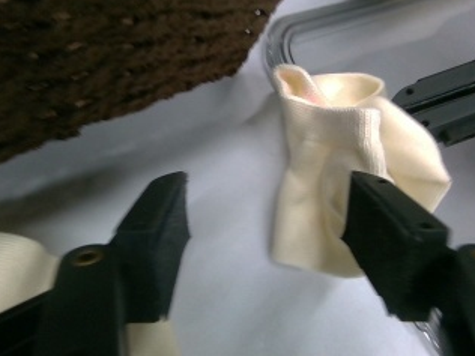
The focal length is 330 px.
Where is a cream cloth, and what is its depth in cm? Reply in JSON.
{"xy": [352, 132], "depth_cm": 10.2}
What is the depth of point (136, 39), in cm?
9.8
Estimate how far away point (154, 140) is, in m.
0.135
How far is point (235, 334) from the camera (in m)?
0.123
